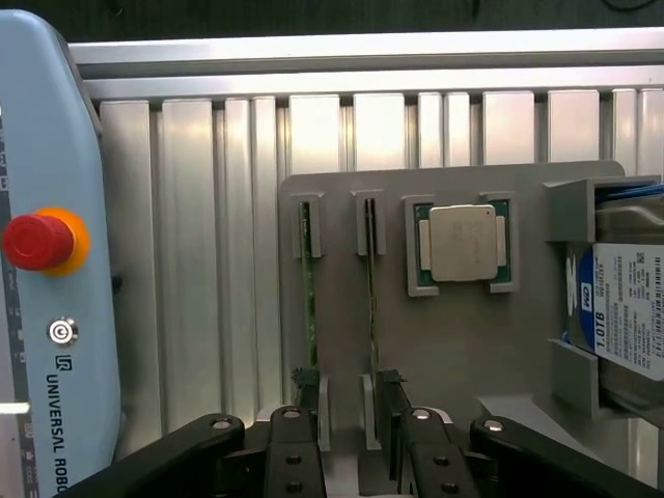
In terms of distance to the camera, between point (608,233) and point (130,406) the larger belongs to point (130,406).
Looking through the camera, point (38,94) is about 21.3 centimetres away.
Point (27,57) has a depth from the camera of 21.1 centimetres.
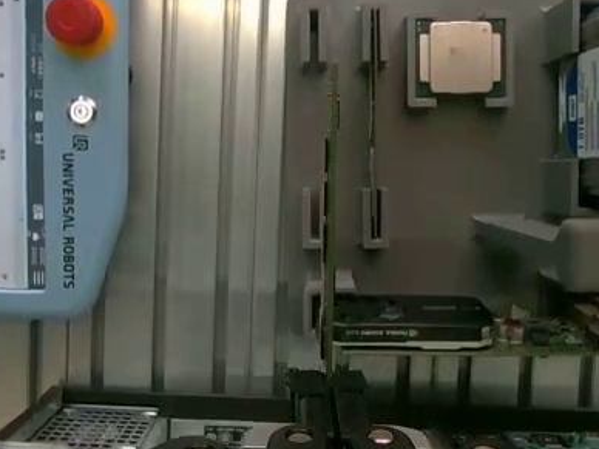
In terms of distance to the camera, between point (476,327) and point (179,216) the larger belongs to point (179,216).
Looking through the camera, point (374,176) is about 37.4 centimetres away.
Point (428,148) has a depth from the camera of 38.0 centimetres.
